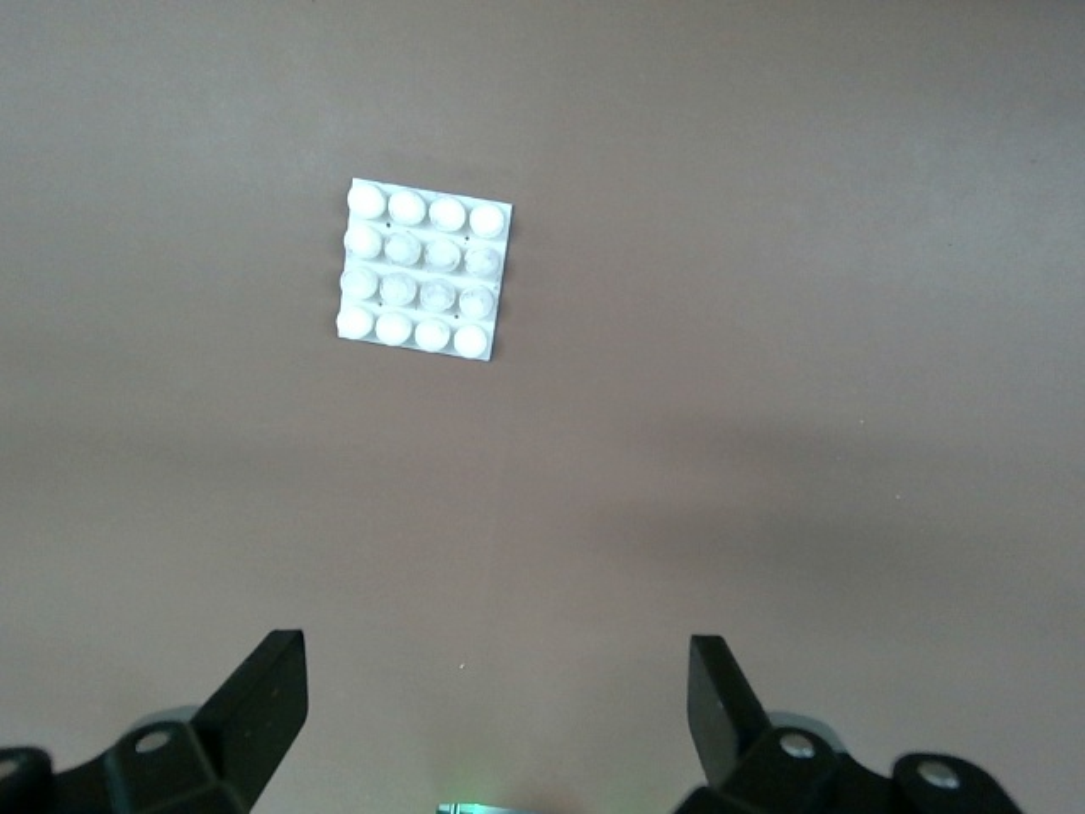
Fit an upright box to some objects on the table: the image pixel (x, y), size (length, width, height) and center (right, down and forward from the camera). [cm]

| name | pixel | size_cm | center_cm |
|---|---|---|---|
| white pill blister pack | [422, 270] | [12.7, 12.6, 1.7] | [-9.6, -10.9, 53.0] |

